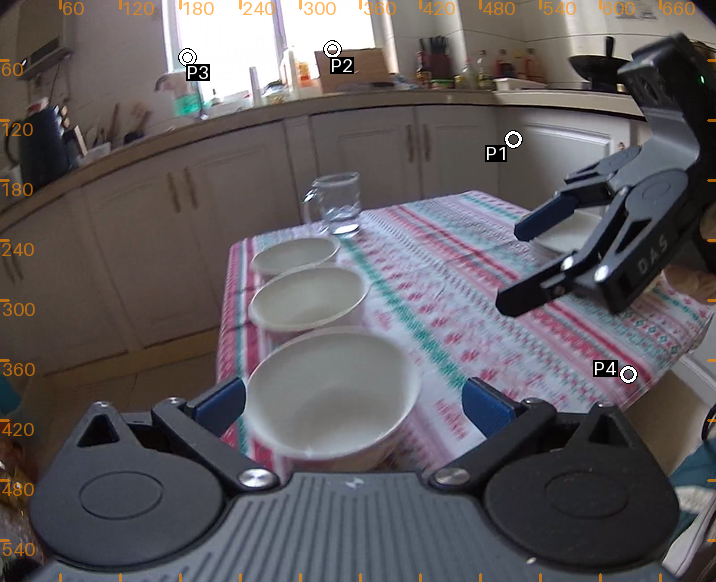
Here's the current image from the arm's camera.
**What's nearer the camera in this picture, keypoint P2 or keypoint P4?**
keypoint P4

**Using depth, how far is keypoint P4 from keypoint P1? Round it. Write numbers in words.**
one hundred twenty centimetres

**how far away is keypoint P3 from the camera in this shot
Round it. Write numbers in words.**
one hundred fourteen centimetres

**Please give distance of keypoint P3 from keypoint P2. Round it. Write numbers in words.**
seventy-two centimetres

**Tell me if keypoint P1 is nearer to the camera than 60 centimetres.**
no

